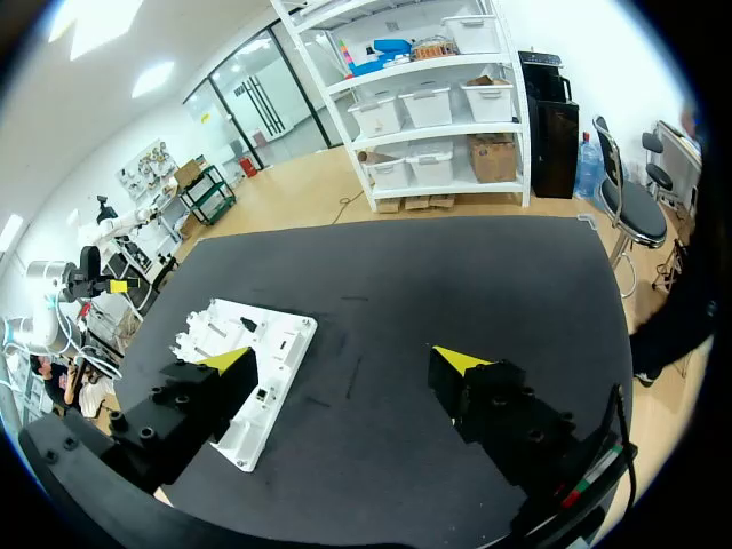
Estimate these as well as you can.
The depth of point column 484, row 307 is 27.4 cm.
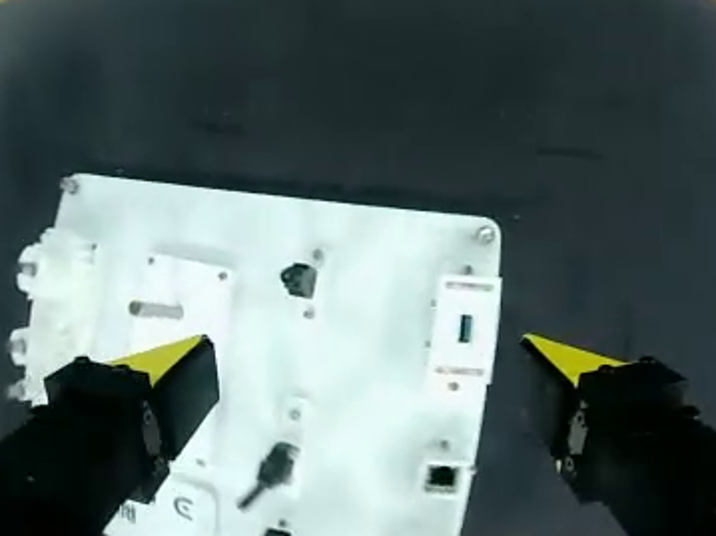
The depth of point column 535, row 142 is 22.0 cm.
